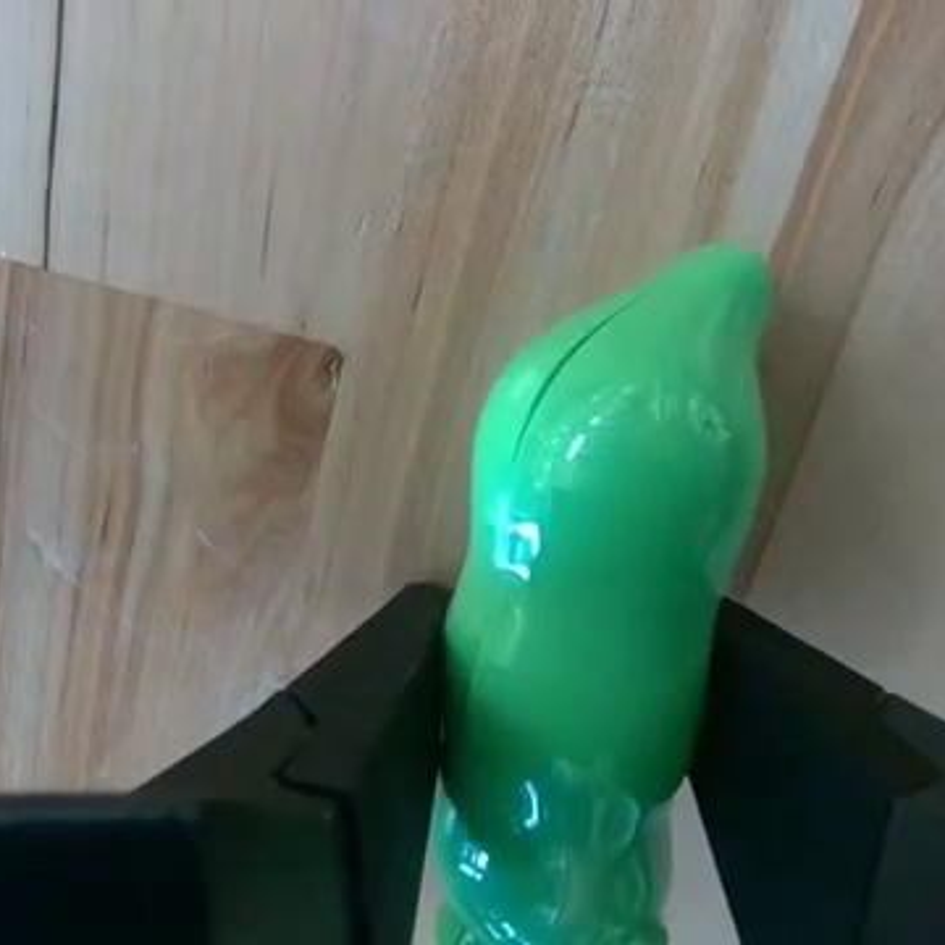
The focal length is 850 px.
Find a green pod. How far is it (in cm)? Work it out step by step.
Pixel: (620, 460)
Edge pixels: (462, 576), (713, 616)
Apparent span = sqrt((713 - 462)^2 + (616 - 576)^2) = 254 px
Actual span: about 2.5 cm
Depth = focal length * actual span / apparent span = 850 * 2.5 / 254 = 8.4 cm
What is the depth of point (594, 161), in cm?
9.2
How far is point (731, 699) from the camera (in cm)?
8.4
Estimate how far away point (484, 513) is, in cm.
8.5
